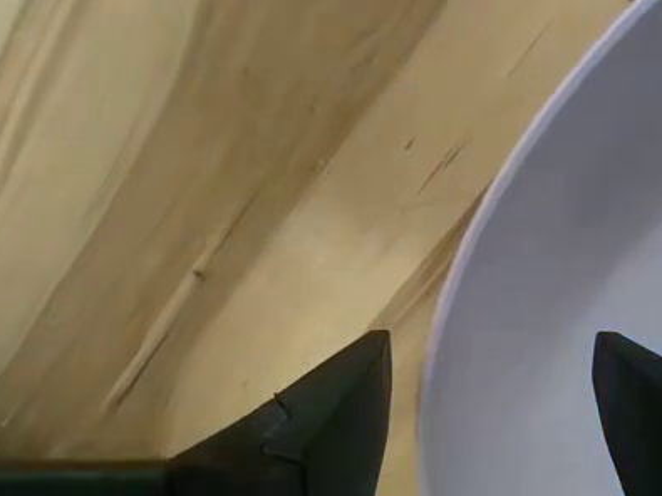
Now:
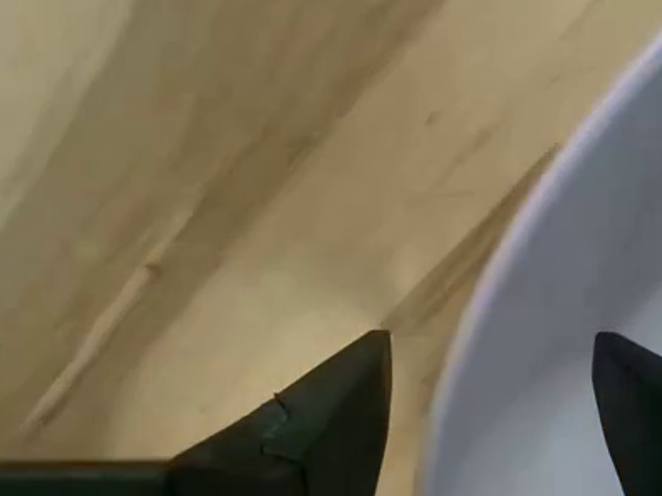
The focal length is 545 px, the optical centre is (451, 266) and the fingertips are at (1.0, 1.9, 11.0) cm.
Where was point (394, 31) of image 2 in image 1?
[378, 76]
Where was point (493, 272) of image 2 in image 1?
[460, 260]
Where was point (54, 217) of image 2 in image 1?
[125, 233]
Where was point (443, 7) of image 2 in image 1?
[415, 53]
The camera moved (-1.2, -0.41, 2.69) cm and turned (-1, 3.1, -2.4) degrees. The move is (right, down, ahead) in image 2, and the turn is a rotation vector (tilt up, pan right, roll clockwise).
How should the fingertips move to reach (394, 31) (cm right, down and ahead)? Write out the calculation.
Match in image 1: (378, 76)
Lens distortion: small
Corrected for the turn = (378, 76) rotated by (1, -3.1, 2.4) degrees = (356, 60)
Parallax in x = 356 − 394 = -38 px
Pixels from centre = 356 − 451 = -95 px
Depth = (focal length × move right − pixels from centre × move ahead) ÷ parallax = (545 × (-1.2) − (-95) × 2.69) ÷ (-38) = (-654 − (-255.55)) ÷ (-38) = -398.45 ÷ (-38) = 10.5 cm
Right of the camera = (x − centre x) × depth ÷ focal length = (394 − 451) × 10.5 ÷ 545 = -1.1 cm
Down from the camera = (y − centre y) × depth ÷ focal length = (31 − 266) × 10.5 ÷ 545 = -4.5 cm
Offset = (right, down, depth) − fingertips = (-1.1, -4.5, 10.5) − (1.0, 1.9, 11.0) = (-2.1, -6.4, -0.5) cm
Between the fingers? no
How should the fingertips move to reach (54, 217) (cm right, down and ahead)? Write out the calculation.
Match in image 1: (125, 233)
Lens distortion: small
Corrected for the turn = (125, 233) rotated by (1, -3.1, 2.4) degrees = (85, 207)
Parallax in x = 85 − 54 = 31 px
Pixels from centre = 85 − 451 = -366 px
Depth = (focal length × move right − pixels from centre × move ahead) ÷ parallax = (545 × (-1.2) − (-366) × 2.69) ÷ 31 = (-654 − (-984.54)) ÷ 31 = 330.54 ÷ 31 = 10.7 cm
Right of the camera = (x − centre x) × depth ÷ focal length = (54 − 451) × 10.7 ÷ 545 = -7.8 cm
Down from the camera = (y − centre y) × depth ÷ focal length = (217 − 266) × 10.7 ÷ 545 = -1.0 cm
Offset = (right, down, depth) − fingertips = (-7.8, -1.0, 10.7) − (1.0, 1.9, 11.0) = (-8.8, -2.9, -0.3) cm
Between the fingers? no
